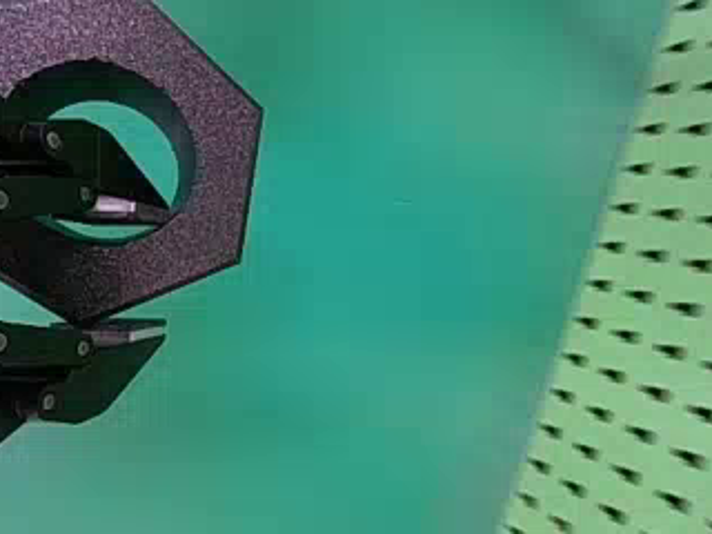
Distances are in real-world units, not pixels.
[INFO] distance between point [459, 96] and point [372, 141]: 0.11 m
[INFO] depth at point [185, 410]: 0.56 m
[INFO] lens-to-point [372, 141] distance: 0.54 m
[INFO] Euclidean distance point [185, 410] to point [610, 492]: 0.51 m
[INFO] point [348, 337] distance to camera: 0.58 m
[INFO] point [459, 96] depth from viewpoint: 0.54 m
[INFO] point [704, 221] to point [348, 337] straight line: 0.42 m
